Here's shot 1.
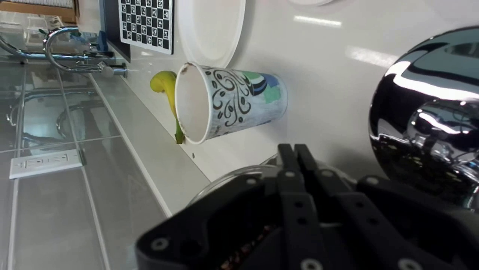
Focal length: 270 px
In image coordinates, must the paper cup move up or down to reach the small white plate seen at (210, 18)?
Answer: up
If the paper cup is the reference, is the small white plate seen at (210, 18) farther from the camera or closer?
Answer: farther
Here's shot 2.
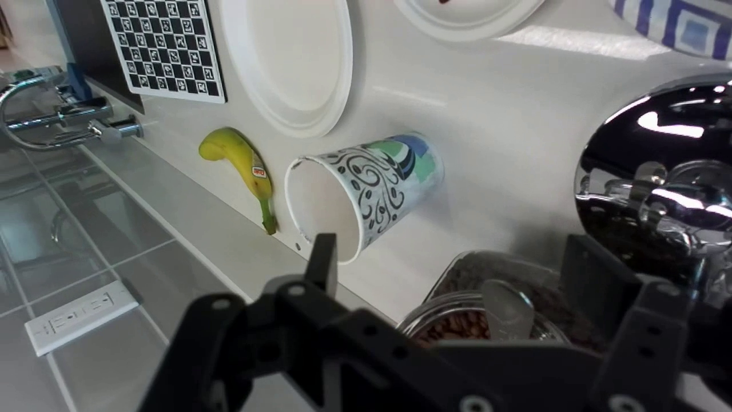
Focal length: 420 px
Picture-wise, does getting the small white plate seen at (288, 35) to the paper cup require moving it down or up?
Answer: down
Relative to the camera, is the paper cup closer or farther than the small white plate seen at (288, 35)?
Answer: closer
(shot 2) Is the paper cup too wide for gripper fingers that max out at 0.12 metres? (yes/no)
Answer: no
